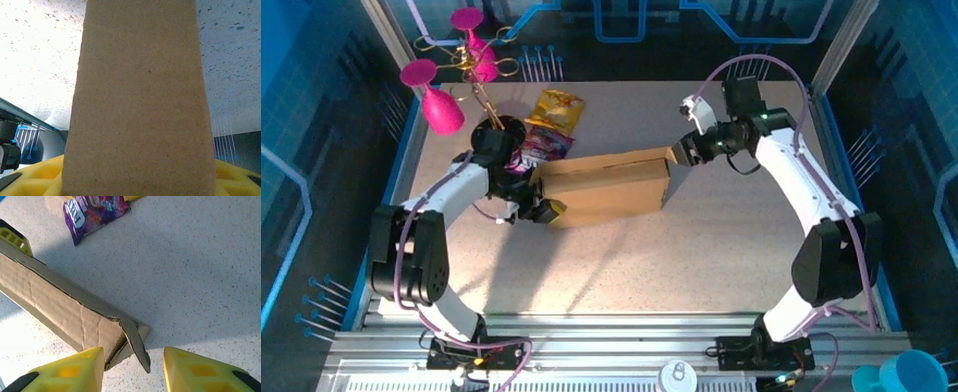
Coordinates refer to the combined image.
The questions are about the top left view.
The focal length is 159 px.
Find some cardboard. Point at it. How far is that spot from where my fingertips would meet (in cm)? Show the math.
Where the fingertips would meet: pixel (132, 156), depth ≈ 9.3 cm
Cardboard: pixel (138, 102), depth ≈ 5.8 cm
Ahead = object depth - fingertip depth = 5.8 - 9.3 = -3.5 cm
Right of the fingertips ≈ 0.2 cm
Down from the fingertips ≈ -3.3 cm
Distance = sqrt(ahead^2 + right^2 + down^2) = sqrt((-3.5)^2 + 0.2^2 + (-3.3)^2) = 4.8 cm
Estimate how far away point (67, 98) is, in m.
0.294
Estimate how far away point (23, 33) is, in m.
0.133
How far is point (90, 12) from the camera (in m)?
0.069
